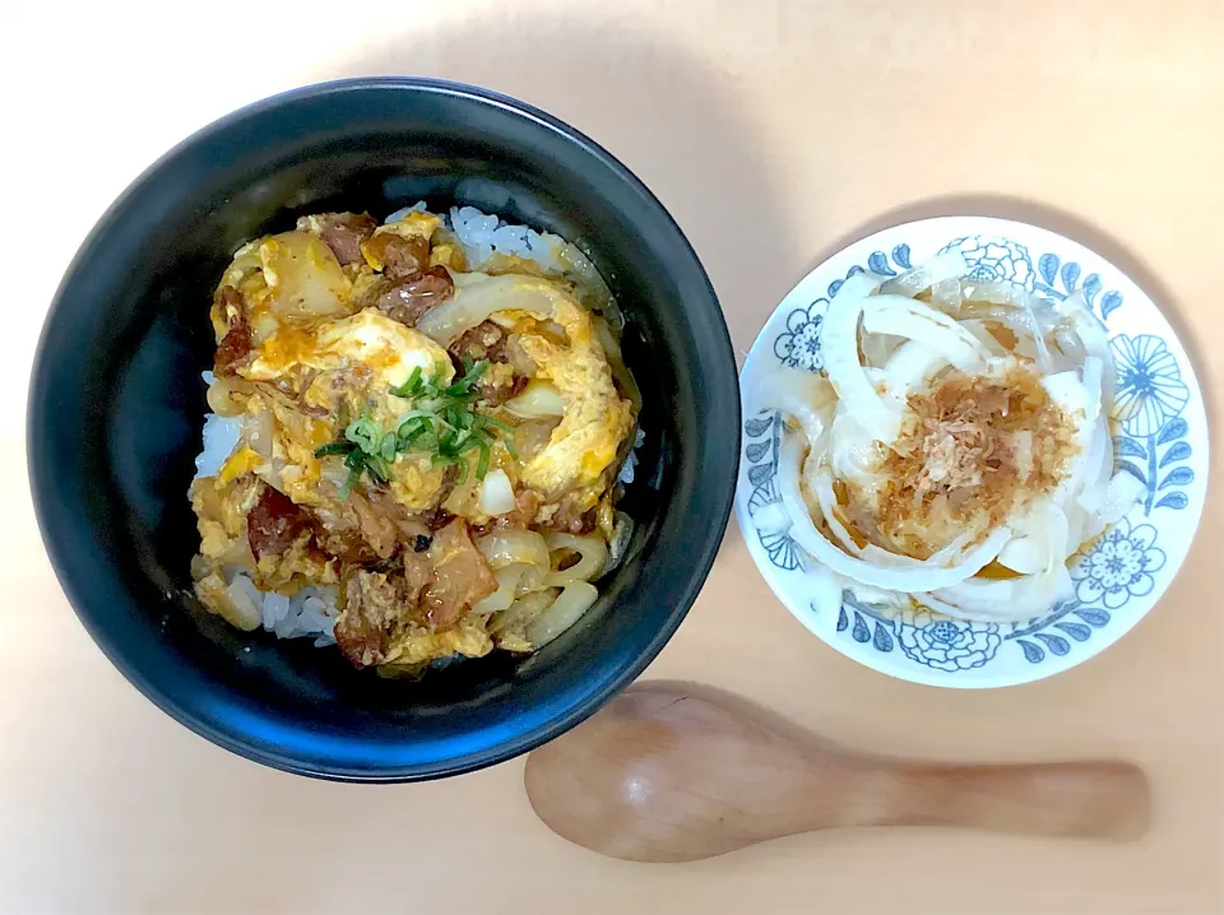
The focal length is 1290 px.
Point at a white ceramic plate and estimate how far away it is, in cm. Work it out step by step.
Position in the image: (1137, 450)
Edges: (984, 687), (1019, 224)
Size in pixels = sqrt((1019 - 984)^2 + (687 - 224)^2) = 464 px
Actual size ≈ 12.2 cm
Depth = focal length * actual size / size in pixels = 1290 * 12.2 / 464 = 33.9 cm
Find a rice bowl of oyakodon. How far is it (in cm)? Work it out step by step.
Position in the image: (381, 431)
Edges: (75, 604), (687, 252)
Size in pixels = sqrt((687 - 75)^2 + (604 - 252)^2) = 706 px
Actual size ≈ 16.5 cm
Depth = focal length * actual size / size in pixels = 1290 * 16.5 / 706 = 30.1 cm
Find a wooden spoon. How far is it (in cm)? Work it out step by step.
Position in the image: (791, 784)
Edges: (525, 774), (1143, 804)
Size in pixels = sqrt((1143 - 525)^2 + (804 - 774)^2) = 619 px
Actual size ≈ 16.9 cm
Depth = focal length * actual size / size in pixels = 1290 * 16.9 / 619 = 35.2 cm
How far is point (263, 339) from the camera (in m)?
0.301
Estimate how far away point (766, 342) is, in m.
0.338
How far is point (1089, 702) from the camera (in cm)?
35.7
